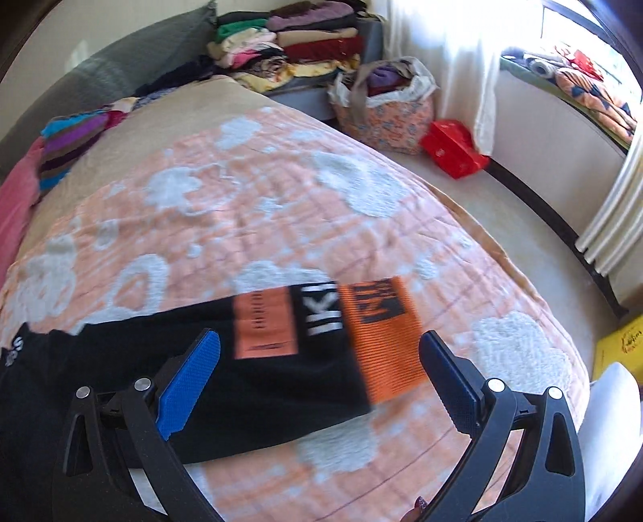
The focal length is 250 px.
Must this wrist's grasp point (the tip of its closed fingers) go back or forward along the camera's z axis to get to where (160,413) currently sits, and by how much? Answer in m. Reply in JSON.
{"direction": "back", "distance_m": 0.074}

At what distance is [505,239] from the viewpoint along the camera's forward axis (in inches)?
33.14

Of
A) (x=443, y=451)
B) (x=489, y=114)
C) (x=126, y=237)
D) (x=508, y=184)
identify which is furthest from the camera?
(x=508, y=184)

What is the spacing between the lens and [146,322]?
0.17m

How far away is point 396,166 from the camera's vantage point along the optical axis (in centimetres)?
30.1

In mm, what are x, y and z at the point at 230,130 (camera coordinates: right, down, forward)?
(-175, -263, 412)

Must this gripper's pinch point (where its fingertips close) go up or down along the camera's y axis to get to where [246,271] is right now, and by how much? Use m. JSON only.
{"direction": "up", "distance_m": 0.030}

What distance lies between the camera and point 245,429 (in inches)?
4.72

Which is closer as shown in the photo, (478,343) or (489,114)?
(478,343)

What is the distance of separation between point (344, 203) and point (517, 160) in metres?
1.31

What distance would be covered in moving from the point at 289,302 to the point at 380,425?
10.7 centimetres

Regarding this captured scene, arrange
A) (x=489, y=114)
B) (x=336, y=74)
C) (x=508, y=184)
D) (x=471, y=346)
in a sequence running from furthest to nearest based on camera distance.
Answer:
(x=336, y=74) → (x=508, y=184) → (x=489, y=114) → (x=471, y=346)

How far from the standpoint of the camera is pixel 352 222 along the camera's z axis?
22.8 cm

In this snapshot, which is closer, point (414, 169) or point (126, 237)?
point (126, 237)

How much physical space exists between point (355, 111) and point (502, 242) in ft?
3.07

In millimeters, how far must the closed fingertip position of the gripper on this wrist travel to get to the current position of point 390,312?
54

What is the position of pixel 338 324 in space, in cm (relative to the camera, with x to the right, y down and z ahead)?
(1.3, 3.9, 15.6)

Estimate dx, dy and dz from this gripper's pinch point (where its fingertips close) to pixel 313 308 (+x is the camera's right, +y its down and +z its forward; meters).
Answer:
(-0.005, -0.006, 0.037)

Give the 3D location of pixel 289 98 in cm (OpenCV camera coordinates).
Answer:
(-16.7, -93.4, 115.4)

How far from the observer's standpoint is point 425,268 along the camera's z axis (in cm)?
19.4

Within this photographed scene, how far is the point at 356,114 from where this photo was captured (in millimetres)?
1075

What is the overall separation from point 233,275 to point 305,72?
4.700ft

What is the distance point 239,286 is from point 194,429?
0.12 m

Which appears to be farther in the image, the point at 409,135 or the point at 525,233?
the point at 409,135

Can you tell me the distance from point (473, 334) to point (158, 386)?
20.0cm

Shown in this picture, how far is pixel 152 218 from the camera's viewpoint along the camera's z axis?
26.4cm

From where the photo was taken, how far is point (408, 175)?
0.929 feet
